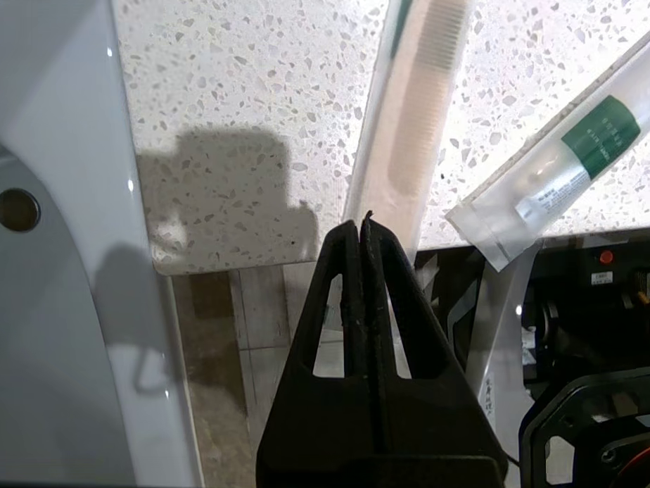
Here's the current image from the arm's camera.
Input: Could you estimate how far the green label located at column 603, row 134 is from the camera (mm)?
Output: 196 mm.
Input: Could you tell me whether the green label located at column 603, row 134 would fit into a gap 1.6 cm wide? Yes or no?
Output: No.
